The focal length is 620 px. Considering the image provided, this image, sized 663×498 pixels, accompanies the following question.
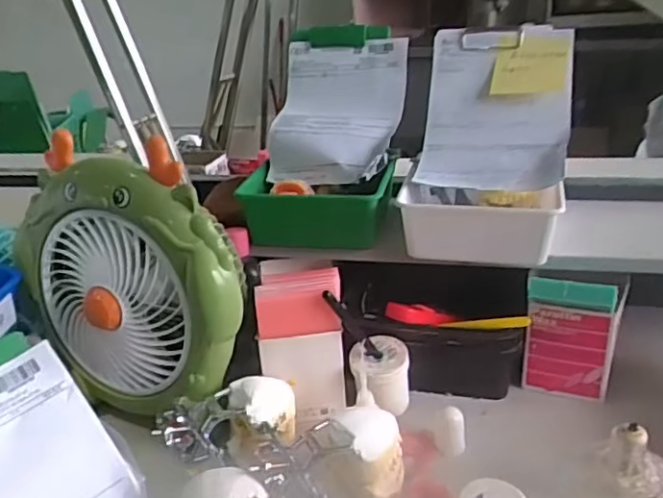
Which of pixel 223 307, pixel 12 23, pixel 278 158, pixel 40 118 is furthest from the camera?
pixel 12 23

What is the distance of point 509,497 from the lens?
45.1cm

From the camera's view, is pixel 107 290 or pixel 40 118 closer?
pixel 107 290

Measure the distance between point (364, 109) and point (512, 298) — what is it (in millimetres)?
268

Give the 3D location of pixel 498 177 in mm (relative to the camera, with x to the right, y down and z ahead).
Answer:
(159, -68, 591)

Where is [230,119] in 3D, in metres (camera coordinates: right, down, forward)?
(-0.165, -0.211, 1.009)

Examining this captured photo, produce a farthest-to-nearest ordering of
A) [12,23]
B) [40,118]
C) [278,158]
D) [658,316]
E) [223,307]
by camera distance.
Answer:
[12,23] → [40,118] → [278,158] → [658,316] → [223,307]

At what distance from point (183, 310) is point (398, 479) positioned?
0.765ft

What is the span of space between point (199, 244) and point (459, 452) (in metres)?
0.291

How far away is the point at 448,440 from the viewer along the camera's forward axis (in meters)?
0.548

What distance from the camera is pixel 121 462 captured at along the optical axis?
399 millimetres

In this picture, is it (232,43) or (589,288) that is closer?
(589,288)

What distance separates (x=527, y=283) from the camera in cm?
59.9

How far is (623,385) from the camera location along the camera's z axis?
71.8 centimetres

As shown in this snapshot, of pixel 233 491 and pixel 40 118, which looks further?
pixel 40 118

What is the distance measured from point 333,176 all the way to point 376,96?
113 millimetres

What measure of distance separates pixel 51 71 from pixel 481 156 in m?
2.052

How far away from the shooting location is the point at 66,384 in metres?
0.413

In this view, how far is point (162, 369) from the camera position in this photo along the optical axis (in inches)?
22.84

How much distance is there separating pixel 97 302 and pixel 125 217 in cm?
9.1

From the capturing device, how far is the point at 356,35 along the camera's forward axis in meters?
0.705

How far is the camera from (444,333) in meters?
0.602

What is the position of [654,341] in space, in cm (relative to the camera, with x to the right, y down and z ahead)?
(32.0, 9.2, 61.3)
